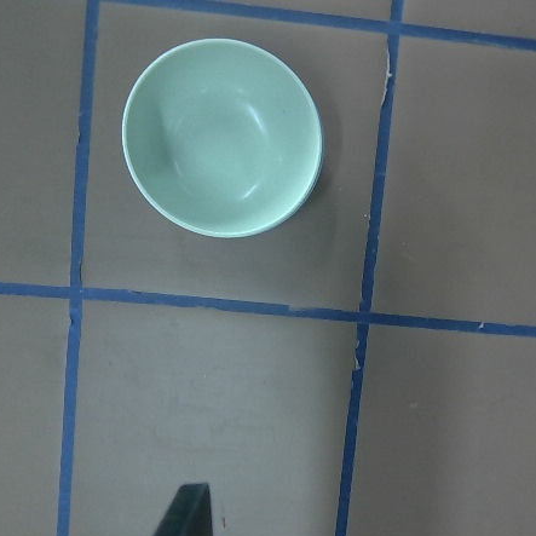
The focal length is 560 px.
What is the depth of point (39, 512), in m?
0.485
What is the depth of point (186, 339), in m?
0.474
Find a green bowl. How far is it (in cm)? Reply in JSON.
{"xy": [223, 136], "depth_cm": 44.6}
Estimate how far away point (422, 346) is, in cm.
48.3
